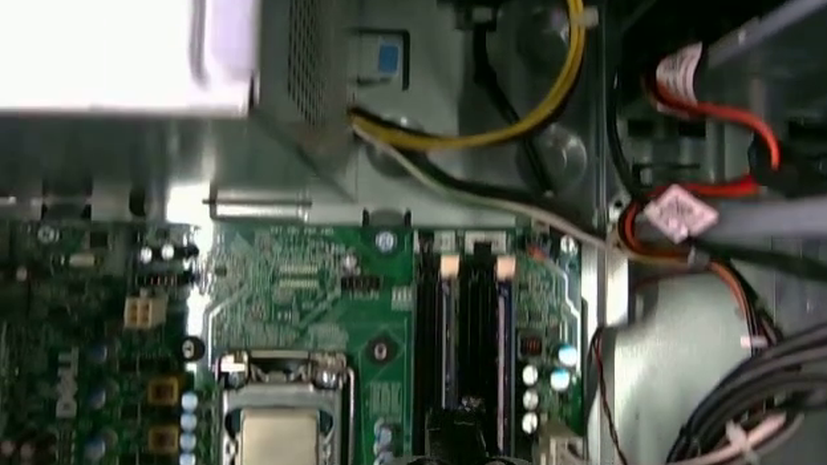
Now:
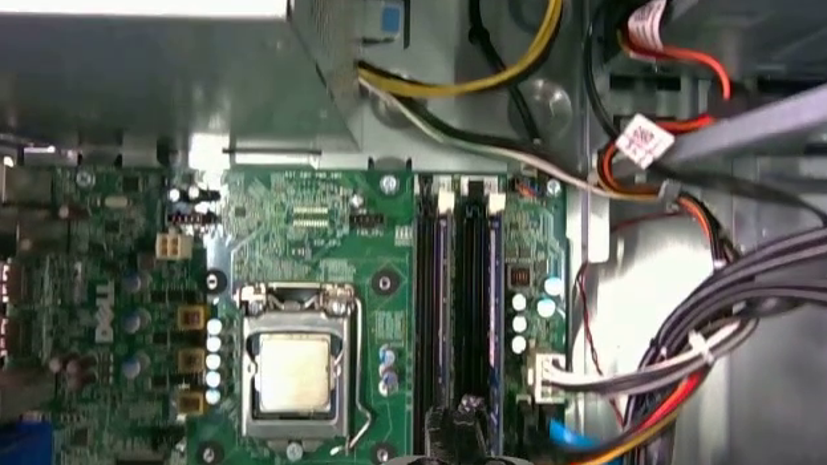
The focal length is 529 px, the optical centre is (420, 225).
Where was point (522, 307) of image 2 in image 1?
[533, 380]
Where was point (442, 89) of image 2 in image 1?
[445, 141]
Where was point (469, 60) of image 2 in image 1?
[474, 103]
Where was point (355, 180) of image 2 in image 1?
[348, 236]
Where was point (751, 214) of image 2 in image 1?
[794, 284]
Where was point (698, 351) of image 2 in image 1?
[738, 448]
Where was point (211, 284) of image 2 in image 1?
[187, 352]
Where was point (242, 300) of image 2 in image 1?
[221, 371]
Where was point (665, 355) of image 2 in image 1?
[699, 448]
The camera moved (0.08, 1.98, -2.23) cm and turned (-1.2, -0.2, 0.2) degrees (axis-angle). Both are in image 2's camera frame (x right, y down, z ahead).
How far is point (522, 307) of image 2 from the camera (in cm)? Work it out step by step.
Same point in image 1: (533, 380)
Lens distortion: small
With the camera's turn undone = (533, 380) rotated by (1.2, 0.2, -0.2) degrees = (535, 368)
Shift in y = 368 − 307 = 61 px
Pixels from centre = 368 − 225 = 143 px
Depth = (focal length × move down − pixels from centre × move ahead) / shift = (529 × 1.98 − 143 × (-2.23)) / 61 = (1047.42 − (-318.89)) / 61 = 1366.31 / 61 = 22.4 cm
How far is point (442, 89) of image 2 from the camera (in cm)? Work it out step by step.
Same point in image 1: (445, 141)
Lens distortion: small
With the camera's turn undone = (445, 141) rotated by (1.2, 0.2, -0.2) degrees = (447, 129)
Shift in y = 129 − 89 = 40 px
Pixels from centre = 129 − 225 = -96 px
Depth = (focal length × move down − pixels from centre × move ahead) / shift = (529 × 1.98 − (-96) × (-2.23)) / 40 = (1047.42 − 214.08) / 40 = 833.34 / 40 = 20.8 cm
